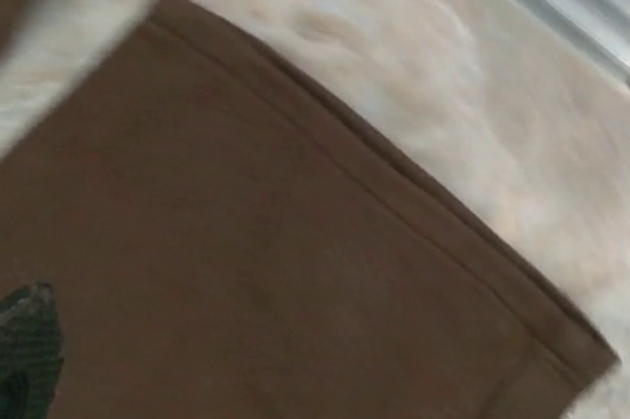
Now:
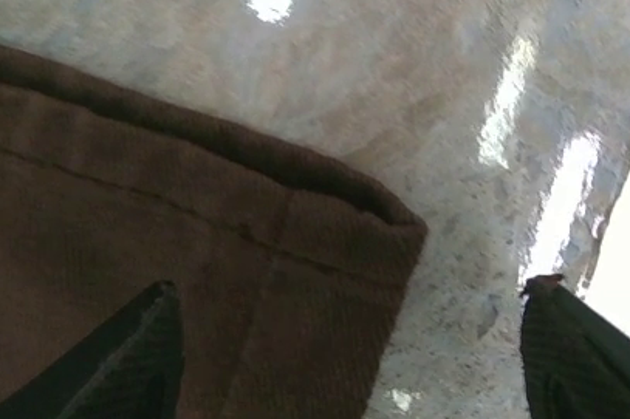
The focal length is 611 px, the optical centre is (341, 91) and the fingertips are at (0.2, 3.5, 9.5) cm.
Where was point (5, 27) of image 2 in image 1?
[429, 163]
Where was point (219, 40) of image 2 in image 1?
[521, 210]
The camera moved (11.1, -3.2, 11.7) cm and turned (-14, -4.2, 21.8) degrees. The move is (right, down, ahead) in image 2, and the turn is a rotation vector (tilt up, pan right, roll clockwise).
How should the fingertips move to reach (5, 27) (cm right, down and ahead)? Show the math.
Same point in image 1: (429, 163)
Lens distortion: small
Corrected for the turn = (429, 163) rotated by (14, 4.2, -21.8) degrees = (468, -31)
Disparity in x = 468 − 5 = 463 px
Pixels from centre = 468 − 341 = 127 px
Depth = (focal length × move right − pixels from centre × move ahead) ÷ disparity = (611 × 11.1 − 127 × 11.7) ÷ 463 = (6782.1 − 1485.9) ÷ 463 = 5296.2 ÷ 463 = 11.4 cm
Right of the camera = (x − centre x) × depth ÷ focal length = (5 − 341) × 11.4 ÷ 611 = -6.3 cm
Down from the camera = (y − centre y) × depth ÷ focal length = (27 − 91) × 11.4 ÷ 611 = -1.2 cm
From the fingertips = (right, down, depth) − fingertips = (-6.3, -1.2, 11.4) − (0.2, 3.5, 9.5) = (-6.5, -4.7, 1.9) cm
Between the fingers? no
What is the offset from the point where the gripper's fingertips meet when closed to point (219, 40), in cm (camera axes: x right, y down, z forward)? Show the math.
Same point in image 1: (521, 210)
Lens distortion: small
Corrected for the turn = (521, 210) rotated by (14, 4.2, -21.8) degrees = (573, -22)
Disparity in x = 573 − 219 = 354 px
Pixels from centre = 573 − 341 = 232 px
Depth = (focal length × move right − pixels from centre × move ahead) ÷ disparity = (611 × 11.1 − 232 × 11.7) ÷ 354 = (6782.1 − 2714.4) ÷ 354 = 4067.7 ÷ 354 = 11.5 cm
Right of the camera = (x − centre x) × depth ÷ focal length = (219 − 341) × 11.5 ÷ 611 = -2.3 cm
Down from the camera = (y − centre y) × depth ÷ focal length = (40 − 91) × 11.5 ÷ 611 = -1.0 cm
From the fingertips = (right, down, depth) − fingertips = (-2.3, -1.0, 11.5) − (0.2, 3.5, 9.5) = (-2.5, -4.5, 2.0) cm
Between the fingers? no
